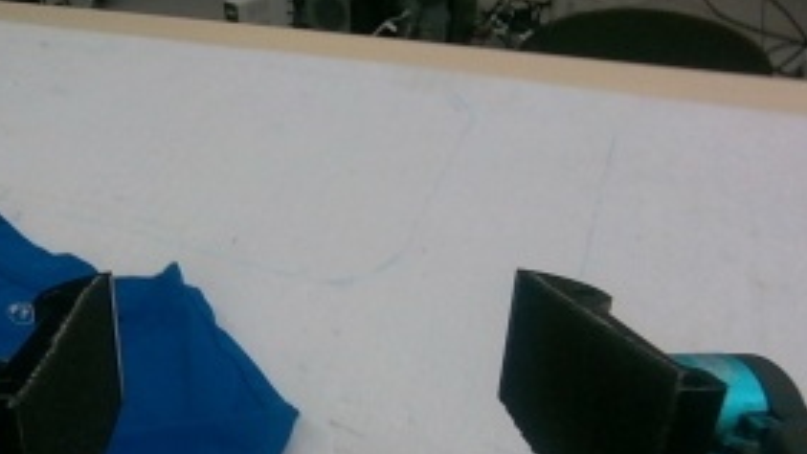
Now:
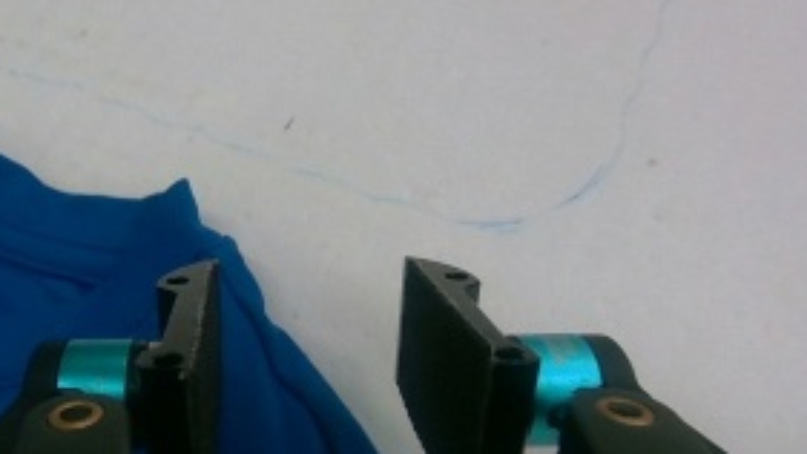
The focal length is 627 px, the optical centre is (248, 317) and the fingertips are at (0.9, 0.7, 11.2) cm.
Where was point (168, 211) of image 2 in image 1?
[166, 279]
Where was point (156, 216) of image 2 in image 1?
[161, 283]
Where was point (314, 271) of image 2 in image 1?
[243, 307]
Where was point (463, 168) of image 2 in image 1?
[326, 257]
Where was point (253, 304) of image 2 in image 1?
[209, 317]
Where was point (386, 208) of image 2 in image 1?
[283, 277]
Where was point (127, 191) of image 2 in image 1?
[146, 272]
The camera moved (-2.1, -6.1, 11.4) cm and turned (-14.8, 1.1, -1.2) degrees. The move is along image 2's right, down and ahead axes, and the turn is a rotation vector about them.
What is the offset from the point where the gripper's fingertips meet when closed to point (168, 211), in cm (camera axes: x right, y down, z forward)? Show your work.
Match in image 1: (166, 279)
Lens distortion: small
Without the rotation = (166, 279) rotated by (14.8, -1.1, 1.2) degrees = (152, 108)
Shift in y = 108 − 211 = -103 px
Pixels from centre = 108 − 317 = -209 px
Depth = (focal length × move down − pixels from centre × move ahead) ÷ shift = (627 × (-6.1) − (-209) × 11.4) ÷ (-103) = (-3824.7 − (-2382.6)) ÷ (-103) = -1442.1 ÷ (-103) = 14.0 cm
Right of the camera = (x − centre x) × depth ÷ focal length = (168 − 248) × 14.0 ÷ 627 = -1.8 cm
Down from the camera = (y − centre y) × depth ÷ focal length = (211 − 317) × 14.0 ÷ 627 = -2.4 cm
From the fingertips = (right, down, depth) − fingertips = (-1.8, -2.4, 14.0) − (0.9, 0.7, 11.2) = (-2.7, -3.1, 2.8) cm
If I closed now, would that point be between the fingertips? no
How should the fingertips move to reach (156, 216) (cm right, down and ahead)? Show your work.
Match in image 1: (161, 283)
Lens distortion: small
Without the rotation = (161, 283) rotated by (14.8, -1.1, 1.2) degrees = (147, 112)
Shift in y = 112 − 216 = -104 px
Pixels from centre = 112 − 317 = -205 px
Depth = (focal length × move down − pixels from centre × move ahead) ÷ shift = (627 × (-6.1) − (-205) × 11.4) ÷ (-104) = (-3824.7 − (-2337)) ÷ (-104) = -1487.7 ÷ (-104) = 14.3 cm
Right of the camera = (x − centre x) × depth ÷ focal length = (156 − 248) × 14.3 ÷ 627 = -2.1 cm
Down from the camera = (y − centre y) × depth ÷ focal length = (216 − 317) × 14.3 ÷ 627 = -2.3 cm
From the fingertips = (right, down, depth) − fingertips = (-2.1, -2.3, 14.3) − (0.9, 0.7, 11.2) = (-3.0, -3.0, 3.1) cm
If I closed now, would that point be between the fingertips? no
